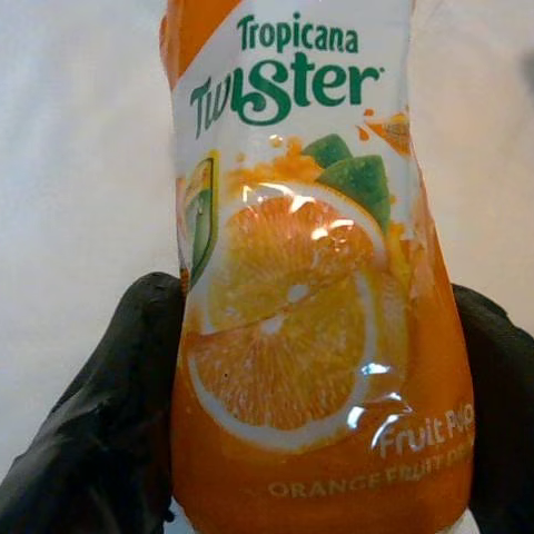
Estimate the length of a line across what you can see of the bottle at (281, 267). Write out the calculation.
Physical size ≈ 4.1 cm
Edges: (182, 270), (443, 263)
Apparent size = √((443 - 182)² + (270 - 263)²) = 261 px
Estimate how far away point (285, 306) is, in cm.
6.3
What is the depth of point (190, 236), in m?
0.070
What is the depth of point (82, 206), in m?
0.131
